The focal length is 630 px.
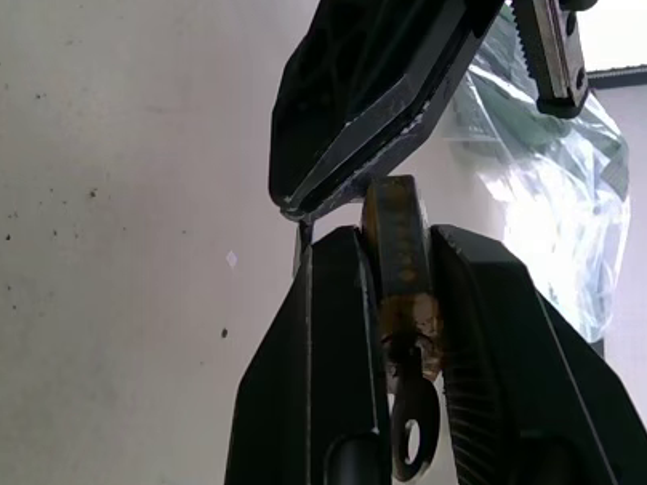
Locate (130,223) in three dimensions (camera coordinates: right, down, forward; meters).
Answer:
(-0.057, -0.006, 0.186)

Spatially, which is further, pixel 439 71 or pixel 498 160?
pixel 498 160

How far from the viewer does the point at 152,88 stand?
0.20 m

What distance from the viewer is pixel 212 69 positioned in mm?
229

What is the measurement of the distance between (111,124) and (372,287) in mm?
126

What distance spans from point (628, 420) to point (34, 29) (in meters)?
0.16

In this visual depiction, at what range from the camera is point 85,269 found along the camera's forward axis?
0.17 m

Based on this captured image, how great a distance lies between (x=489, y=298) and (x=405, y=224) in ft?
0.08

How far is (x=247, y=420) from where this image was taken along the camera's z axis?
64mm

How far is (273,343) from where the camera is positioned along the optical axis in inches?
2.81

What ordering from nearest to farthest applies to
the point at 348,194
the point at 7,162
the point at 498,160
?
the point at 348,194 < the point at 7,162 < the point at 498,160

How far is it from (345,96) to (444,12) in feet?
0.09

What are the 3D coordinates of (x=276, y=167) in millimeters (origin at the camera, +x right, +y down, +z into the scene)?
(-8, -13, 112)

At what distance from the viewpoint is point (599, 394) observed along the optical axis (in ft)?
0.21

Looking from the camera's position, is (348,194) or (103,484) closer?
(348,194)

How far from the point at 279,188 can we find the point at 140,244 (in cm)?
9.2

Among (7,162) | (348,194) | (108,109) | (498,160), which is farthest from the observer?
(498,160)

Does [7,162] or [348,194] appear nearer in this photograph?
[348,194]

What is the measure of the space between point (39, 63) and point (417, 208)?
11.5cm

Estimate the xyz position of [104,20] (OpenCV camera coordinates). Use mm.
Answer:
(-64, -65, 180)

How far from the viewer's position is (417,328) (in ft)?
0.28

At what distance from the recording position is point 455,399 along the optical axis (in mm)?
78

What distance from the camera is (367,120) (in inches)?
4.18
